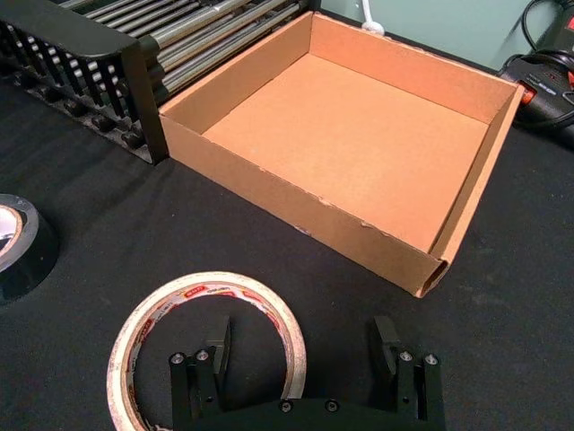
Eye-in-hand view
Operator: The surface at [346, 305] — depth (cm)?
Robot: 19.6 cm.
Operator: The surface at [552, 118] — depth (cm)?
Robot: 28.1 cm.
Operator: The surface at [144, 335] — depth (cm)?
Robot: 17.9 cm.
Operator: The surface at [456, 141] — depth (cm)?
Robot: 28.7 cm.
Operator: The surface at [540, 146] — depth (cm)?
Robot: 29.0 cm.
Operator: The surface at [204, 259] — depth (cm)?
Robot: 20.8 cm.
